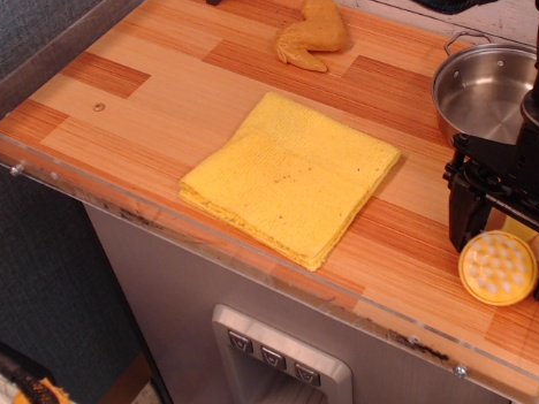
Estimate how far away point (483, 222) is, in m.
0.42
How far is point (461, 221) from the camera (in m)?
0.40
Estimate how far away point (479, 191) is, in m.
0.38
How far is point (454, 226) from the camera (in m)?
0.40
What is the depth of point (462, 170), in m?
0.39
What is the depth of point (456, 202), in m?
0.39
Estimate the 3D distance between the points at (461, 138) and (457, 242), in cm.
6.4
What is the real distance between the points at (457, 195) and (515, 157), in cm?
4.7
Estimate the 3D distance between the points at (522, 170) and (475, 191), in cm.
3.3
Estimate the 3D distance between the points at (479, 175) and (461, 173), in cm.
1.0
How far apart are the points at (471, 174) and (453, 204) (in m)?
0.02
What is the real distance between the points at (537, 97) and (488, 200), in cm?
7.8
